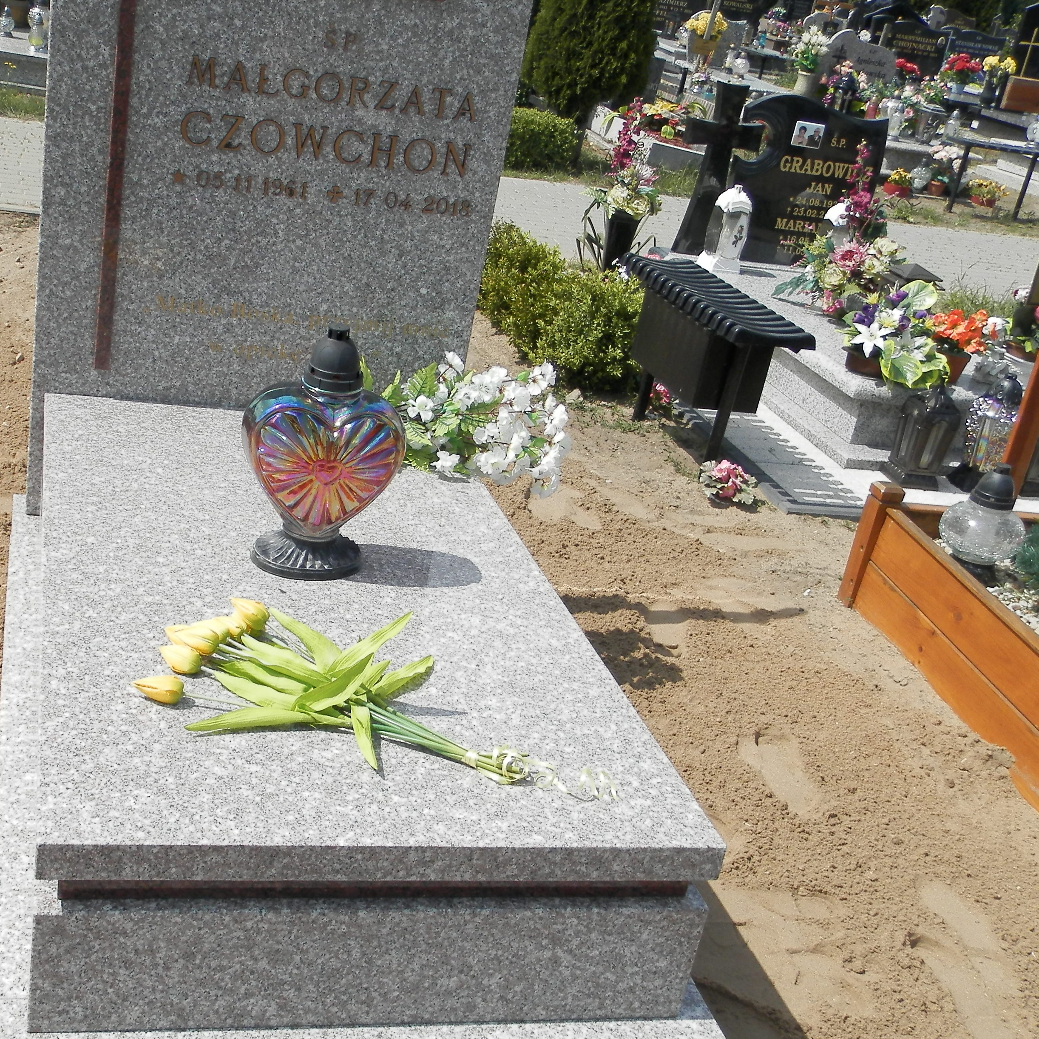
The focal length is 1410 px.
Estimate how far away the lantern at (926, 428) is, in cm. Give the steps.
Endpoints: (940, 383), (916, 484)
Physical size ≈ 32.9 cm
Size in the image = sqrt((940 - 916)^2 + (484 - 383)^2) = 104 px
Distance from the camera = focal length * physical size / size in the image = 1410 * 32.9 / 104 = 446.0 cm
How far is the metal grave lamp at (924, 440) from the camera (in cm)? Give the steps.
Endpoints: (941, 383), (914, 484)
Physical size ≈ 33.4 cm
Size in the image = sqrt((941 - 914)^2 + (484 - 383)^2) = 105 px
Distance from the camera = focal length * physical size / size in the image = 1410 * 33.4 / 105 = 448.5 cm
